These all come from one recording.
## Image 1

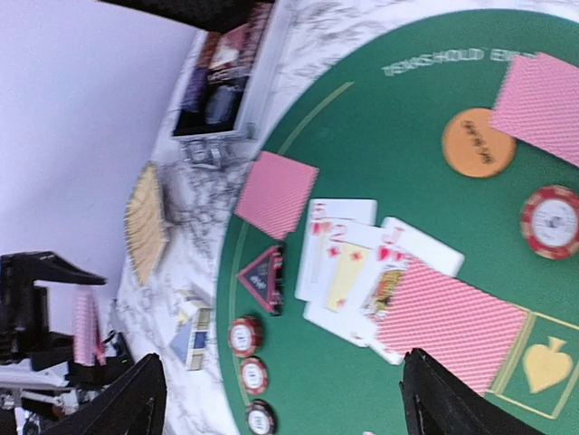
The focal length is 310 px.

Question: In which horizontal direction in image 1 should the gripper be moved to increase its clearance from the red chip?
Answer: left

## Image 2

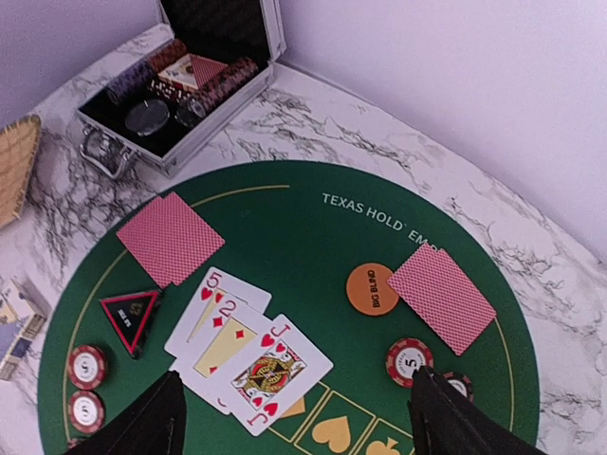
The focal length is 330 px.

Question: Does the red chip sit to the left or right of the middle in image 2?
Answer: left

